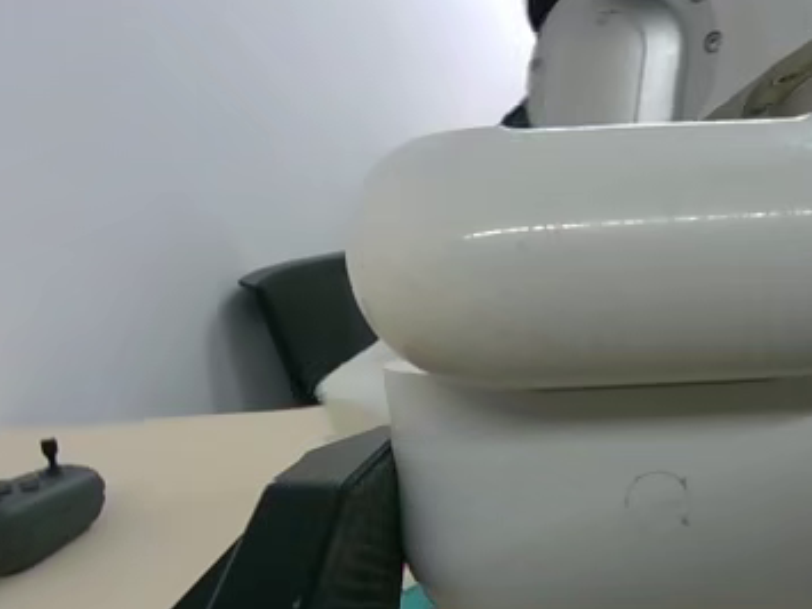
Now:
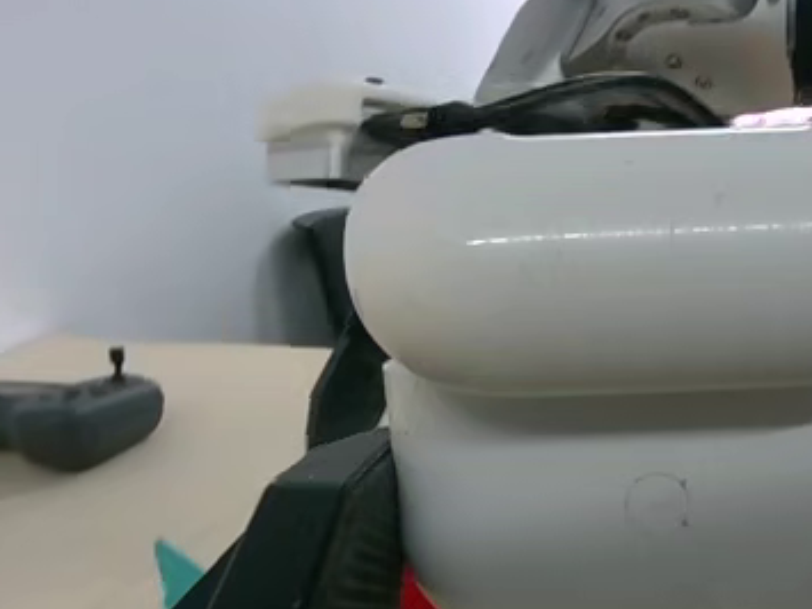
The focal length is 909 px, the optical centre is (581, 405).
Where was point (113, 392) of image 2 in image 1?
[47, 486]
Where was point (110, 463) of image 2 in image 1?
[48, 562]
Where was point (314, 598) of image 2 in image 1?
on the gripper
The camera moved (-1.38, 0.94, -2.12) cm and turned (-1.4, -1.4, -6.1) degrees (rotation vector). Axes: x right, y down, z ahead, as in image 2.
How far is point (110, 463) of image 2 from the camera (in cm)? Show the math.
Match in image 1: (48, 562)
Lens distortion: small
With the camera's turn undone = (48, 562) rotated by (1.4, 1.4, 6.1) degrees = (67, 482)
Shift in x = 67 − 110 = -43 px
Pixels from centre = 67 − 581 = -514 px
Depth = (focal length × move right − pixels from centre × move ahead) ÷ shift = (909 × (-1.38) − (-514) × (-2.12)) ÷ (-43) = (-1254.42 − 1089.68) ÷ (-43) = -2344.1 ÷ (-43) = 54.5 cm
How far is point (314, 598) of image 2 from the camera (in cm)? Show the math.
Match in image 1: it moves with the camera, so can't triangulate
Estimated depth ≈ 6.7 cm
